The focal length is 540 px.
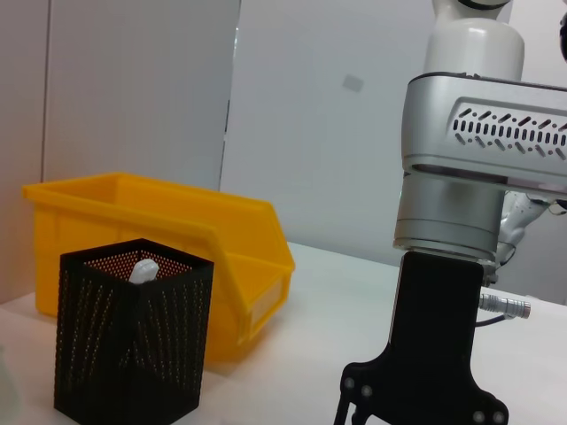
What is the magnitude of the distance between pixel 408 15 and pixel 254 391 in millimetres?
602

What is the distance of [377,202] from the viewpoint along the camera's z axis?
848mm

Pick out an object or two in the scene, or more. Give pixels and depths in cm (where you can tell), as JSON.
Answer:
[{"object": "black mesh pen holder", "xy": [134, 341]}, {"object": "yellow trash can", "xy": [177, 233], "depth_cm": 42.8}]

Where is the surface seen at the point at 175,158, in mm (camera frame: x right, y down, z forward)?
(-143, -79, 759)

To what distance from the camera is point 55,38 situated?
0.511 metres

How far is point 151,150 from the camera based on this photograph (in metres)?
0.698

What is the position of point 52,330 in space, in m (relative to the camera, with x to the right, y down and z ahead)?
(-0.197, 0.102, 0.477)

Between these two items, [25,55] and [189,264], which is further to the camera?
[25,55]

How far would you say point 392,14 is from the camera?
797 mm

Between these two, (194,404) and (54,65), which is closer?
(194,404)

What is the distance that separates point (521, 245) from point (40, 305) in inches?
87.14

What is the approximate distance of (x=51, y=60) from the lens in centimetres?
51.3

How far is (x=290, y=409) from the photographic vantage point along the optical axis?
40.8cm

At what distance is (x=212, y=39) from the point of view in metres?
0.790

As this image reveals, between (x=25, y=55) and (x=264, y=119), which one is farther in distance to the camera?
(x=264, y=119)

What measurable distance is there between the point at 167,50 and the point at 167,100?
62 millimetres

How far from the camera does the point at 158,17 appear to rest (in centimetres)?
65.4

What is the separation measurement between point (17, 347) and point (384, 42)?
633mm
